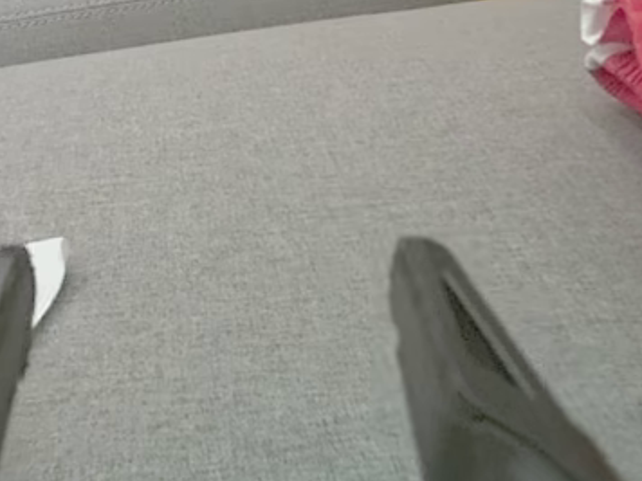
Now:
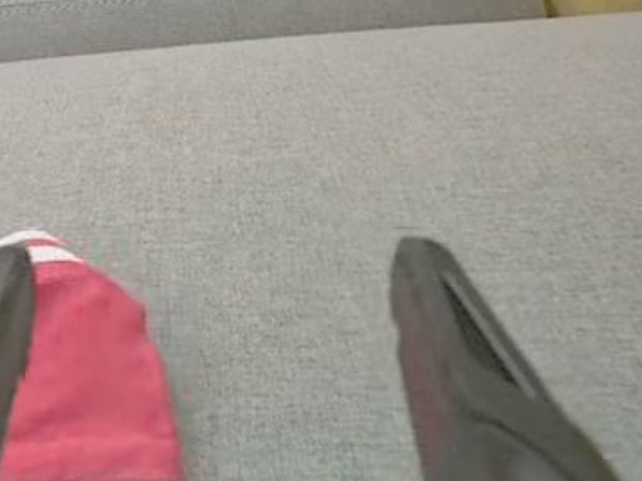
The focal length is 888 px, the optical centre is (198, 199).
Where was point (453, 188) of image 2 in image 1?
[371, 140]
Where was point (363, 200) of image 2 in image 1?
[291, 156]
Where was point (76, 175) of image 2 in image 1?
[35, 155]
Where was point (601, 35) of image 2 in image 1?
[510, 9]
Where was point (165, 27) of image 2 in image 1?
[120, 38]
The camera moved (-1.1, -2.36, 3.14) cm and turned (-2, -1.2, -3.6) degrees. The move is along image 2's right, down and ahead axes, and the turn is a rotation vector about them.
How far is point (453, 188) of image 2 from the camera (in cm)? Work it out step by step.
In image 1: (371, 140)
Lens distortion: small
Corrected for the turn = (371, 140) rotated by (2, 1.2, 3.6) degrees = (395, 120)
Disparity in y = 120 − 188 = -68 px
Pixels from centre = 120 − 199 = -79 px
Depth = (focal length × move down − pixels from centre × move ahead) ÷ disparity = (888 × (-2.36) − (-79) × 3.14) ÷ (-68) = (-2095.68 − (-248.06)) ÷ (-68) = -1847.62 ÷ (-68) = 27.2 cm
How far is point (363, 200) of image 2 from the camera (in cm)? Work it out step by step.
In image 1: (291, 156)
Lens distortion: small
Corrected for the turn = (291, 156) rotated by (2, 1.2, 3.6) degrees = (314, 131)
Disparity in y = 131 − 200 = -69 px
Pixels from centre = 131 − 199 = -68 px
Depth = (focal length × move down − pixels from centre × move ahead) ÷ disparity = (888 × (-2.36) − (-68) × 3.14) ÷ (-69) = (-2095.68 − (-213.52)) ÷ (-69) = -1882.16 ÷ (-69) = 27.3 cm
